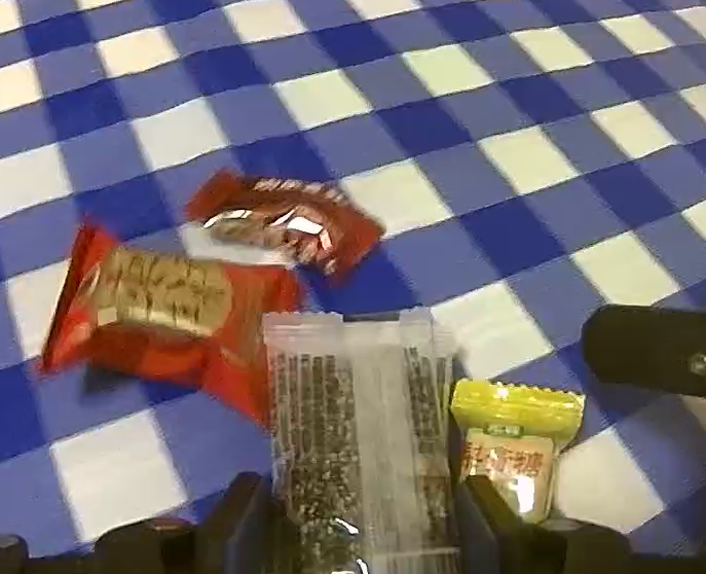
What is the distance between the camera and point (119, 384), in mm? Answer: 195
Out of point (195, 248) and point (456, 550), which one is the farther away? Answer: point (195, 248)
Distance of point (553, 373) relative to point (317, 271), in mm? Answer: 74
